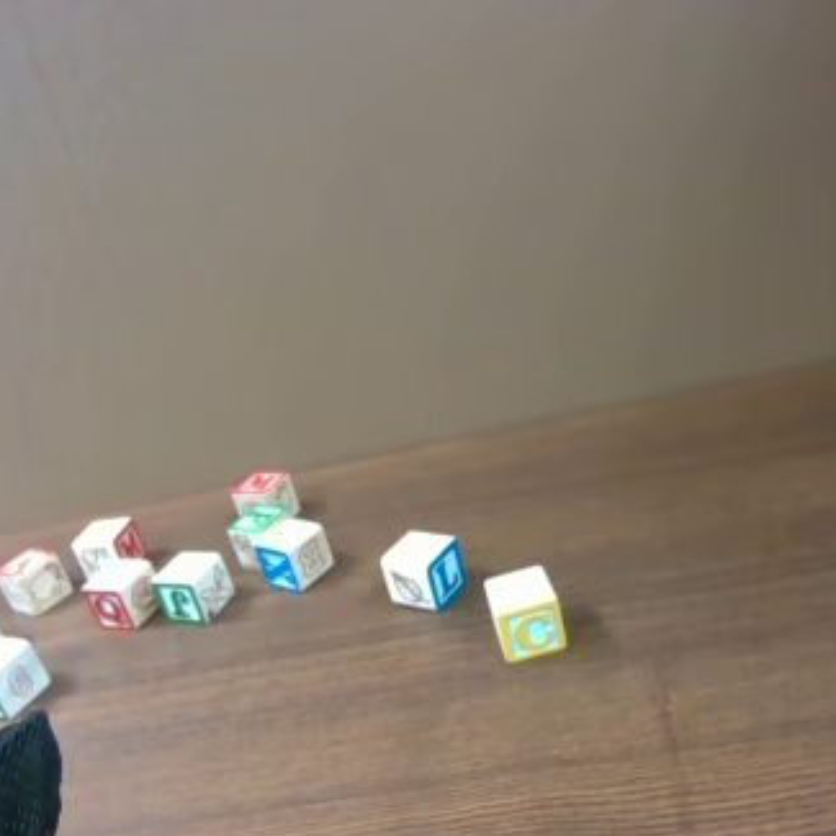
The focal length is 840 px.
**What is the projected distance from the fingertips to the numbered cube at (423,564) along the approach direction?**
299mm.

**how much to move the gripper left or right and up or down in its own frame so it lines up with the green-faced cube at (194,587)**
153mm to the left, then 187mm down.

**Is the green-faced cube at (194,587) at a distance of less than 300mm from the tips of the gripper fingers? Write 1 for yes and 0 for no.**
0

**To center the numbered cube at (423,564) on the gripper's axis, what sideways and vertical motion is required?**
23mm to the left, then 156mm down.

